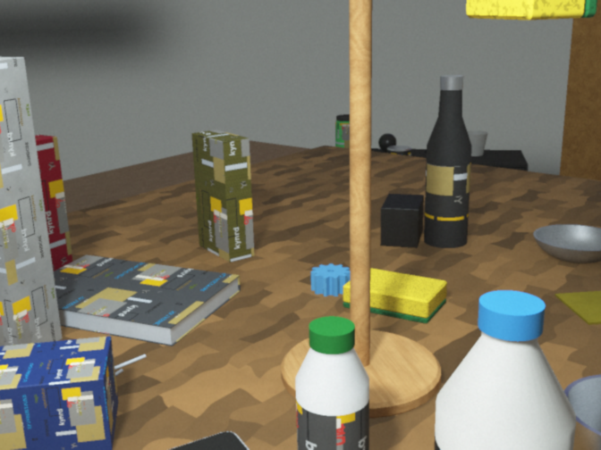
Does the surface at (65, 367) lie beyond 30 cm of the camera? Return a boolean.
true
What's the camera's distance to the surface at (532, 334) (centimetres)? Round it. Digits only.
33
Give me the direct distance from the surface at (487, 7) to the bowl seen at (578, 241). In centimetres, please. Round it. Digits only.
67
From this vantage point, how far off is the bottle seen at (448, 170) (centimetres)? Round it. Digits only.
95
